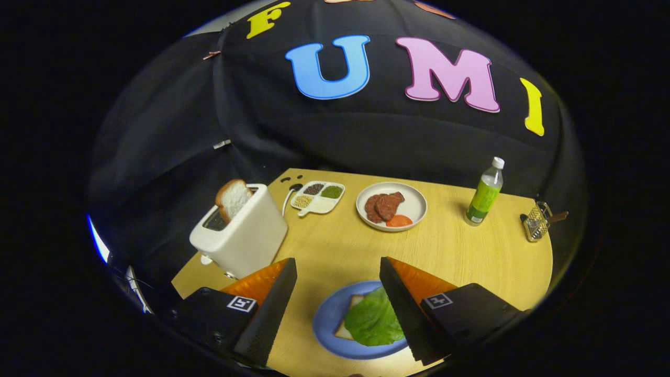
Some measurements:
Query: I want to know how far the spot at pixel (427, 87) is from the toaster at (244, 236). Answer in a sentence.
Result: I get 27.3 inches.
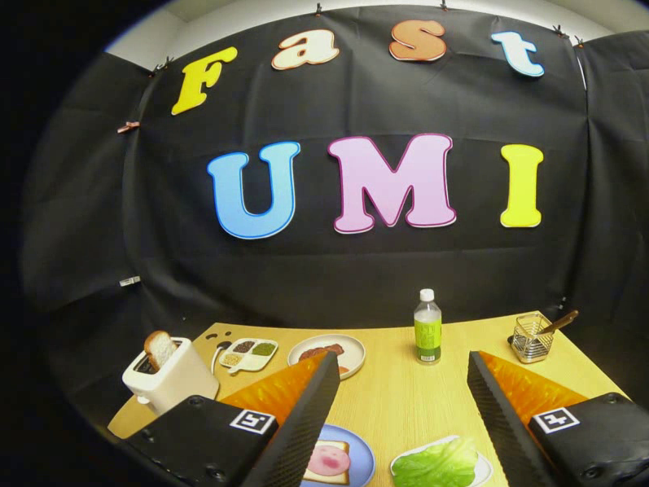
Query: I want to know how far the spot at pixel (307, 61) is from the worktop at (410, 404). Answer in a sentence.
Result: I get 46.3 inches.
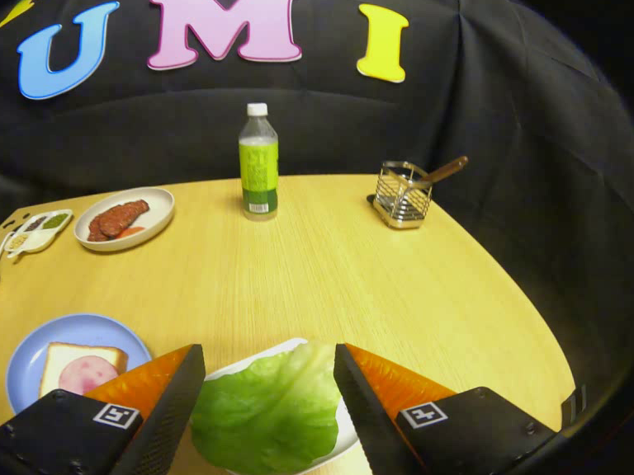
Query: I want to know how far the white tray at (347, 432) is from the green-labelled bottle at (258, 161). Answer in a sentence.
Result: I get 15.9 inches.
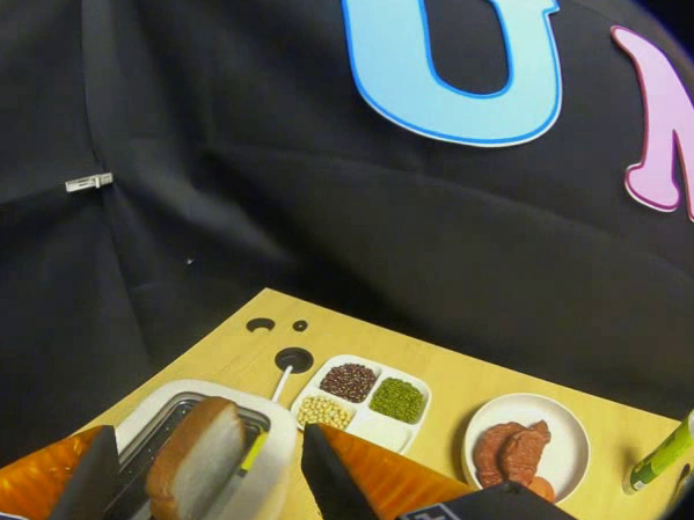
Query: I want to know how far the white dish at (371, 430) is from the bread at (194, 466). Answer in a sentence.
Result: I get 11.6 inches.
